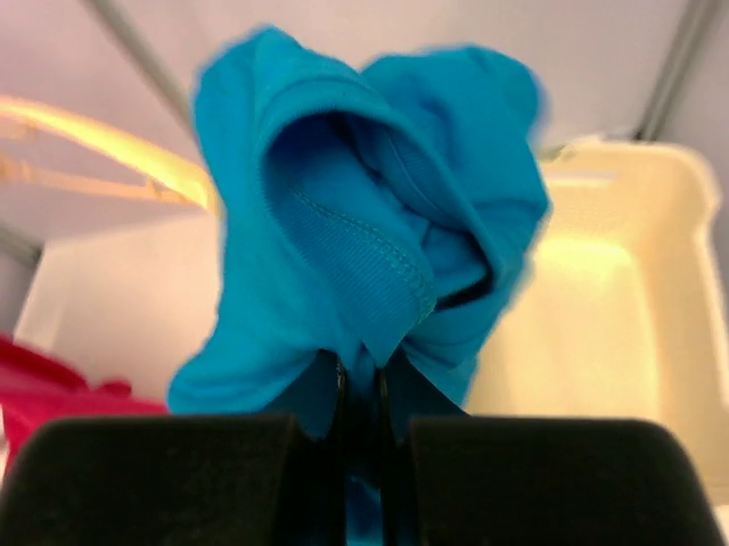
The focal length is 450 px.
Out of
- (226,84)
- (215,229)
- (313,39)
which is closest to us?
(226,84)

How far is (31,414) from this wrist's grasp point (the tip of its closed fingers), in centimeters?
40.0

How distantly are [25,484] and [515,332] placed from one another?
2.038 ft

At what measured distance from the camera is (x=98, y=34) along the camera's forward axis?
21.32 inches

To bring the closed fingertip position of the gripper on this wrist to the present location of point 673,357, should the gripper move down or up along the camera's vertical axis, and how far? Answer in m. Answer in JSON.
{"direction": "down", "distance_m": 0.070}

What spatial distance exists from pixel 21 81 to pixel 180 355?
1.445 ft

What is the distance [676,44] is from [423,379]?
2.384 ft

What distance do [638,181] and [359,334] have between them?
1.754ft

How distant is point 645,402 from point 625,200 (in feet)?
0.808

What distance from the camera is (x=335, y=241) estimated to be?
0.105 m

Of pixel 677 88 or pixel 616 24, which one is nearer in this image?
pixel 616 24

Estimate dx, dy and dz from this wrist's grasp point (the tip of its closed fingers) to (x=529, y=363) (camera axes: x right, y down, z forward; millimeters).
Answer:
(212, 93, 435)

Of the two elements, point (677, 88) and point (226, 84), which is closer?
point (226, 84)

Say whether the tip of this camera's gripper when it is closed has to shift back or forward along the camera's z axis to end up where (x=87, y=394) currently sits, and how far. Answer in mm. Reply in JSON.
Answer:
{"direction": "forward", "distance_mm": 311}

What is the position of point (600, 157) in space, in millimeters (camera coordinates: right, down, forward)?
(263, -137, 502)

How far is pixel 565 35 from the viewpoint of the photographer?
58.9 cm

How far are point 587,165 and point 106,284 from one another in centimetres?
82.4

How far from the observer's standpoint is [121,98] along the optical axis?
0.624 m

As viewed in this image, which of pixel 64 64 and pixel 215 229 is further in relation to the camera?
pixel 215 229

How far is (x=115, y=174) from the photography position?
0.753 metres

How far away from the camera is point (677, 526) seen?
0.095 ft

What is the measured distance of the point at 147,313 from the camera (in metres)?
0.778

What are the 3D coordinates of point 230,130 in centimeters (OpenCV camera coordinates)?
(-3.9, -4.2, 12.5)

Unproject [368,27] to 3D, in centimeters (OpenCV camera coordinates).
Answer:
(-0.1, -31.9, 56.3)

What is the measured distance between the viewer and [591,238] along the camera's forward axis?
624mm

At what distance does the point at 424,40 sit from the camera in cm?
58.4

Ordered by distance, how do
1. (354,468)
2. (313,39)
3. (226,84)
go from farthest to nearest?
(313,39) > (226,84) > (354,468)
